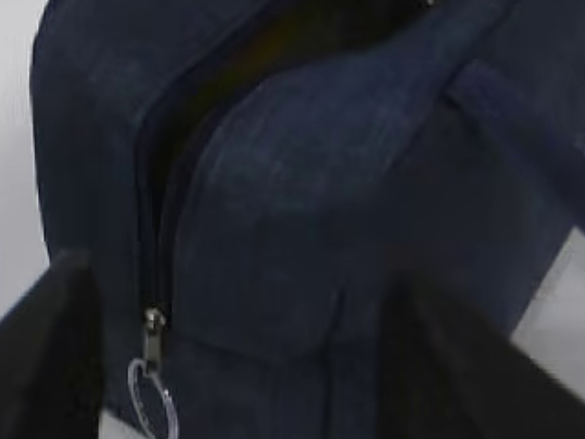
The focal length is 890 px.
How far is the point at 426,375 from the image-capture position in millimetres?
95

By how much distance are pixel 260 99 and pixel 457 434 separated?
6.28 inches

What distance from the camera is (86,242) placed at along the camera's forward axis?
0.906ft

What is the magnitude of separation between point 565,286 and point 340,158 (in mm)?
215

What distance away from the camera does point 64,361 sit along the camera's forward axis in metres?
0.10

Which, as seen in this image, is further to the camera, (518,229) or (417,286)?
(518,229)

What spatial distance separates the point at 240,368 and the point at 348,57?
3.93 inches

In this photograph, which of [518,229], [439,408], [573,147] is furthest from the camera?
[518,229]

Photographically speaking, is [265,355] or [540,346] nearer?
[265,355]

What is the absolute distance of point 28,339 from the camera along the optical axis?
0.09 meters

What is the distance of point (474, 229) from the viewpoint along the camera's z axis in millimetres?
267

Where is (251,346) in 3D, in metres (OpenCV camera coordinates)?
(-0.012, 0.037, 0.266)

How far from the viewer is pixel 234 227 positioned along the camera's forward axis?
0.23 meters

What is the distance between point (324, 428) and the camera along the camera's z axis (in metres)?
0.29

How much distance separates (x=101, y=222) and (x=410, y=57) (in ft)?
0.34

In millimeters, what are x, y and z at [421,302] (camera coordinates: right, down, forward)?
(14, 9, 102)

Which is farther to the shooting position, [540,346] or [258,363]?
[540,346]

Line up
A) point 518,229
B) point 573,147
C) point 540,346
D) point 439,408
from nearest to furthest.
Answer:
point 439,408 < point 573,147 < point 518,229 < point 540,346

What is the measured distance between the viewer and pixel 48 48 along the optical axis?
0.830ft

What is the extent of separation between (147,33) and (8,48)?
1.129 ft

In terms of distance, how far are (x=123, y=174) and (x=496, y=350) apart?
170 mm

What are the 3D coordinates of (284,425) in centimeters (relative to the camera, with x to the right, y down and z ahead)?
(-0.3, 6.3, 28.8)

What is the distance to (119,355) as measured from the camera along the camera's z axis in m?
0.31
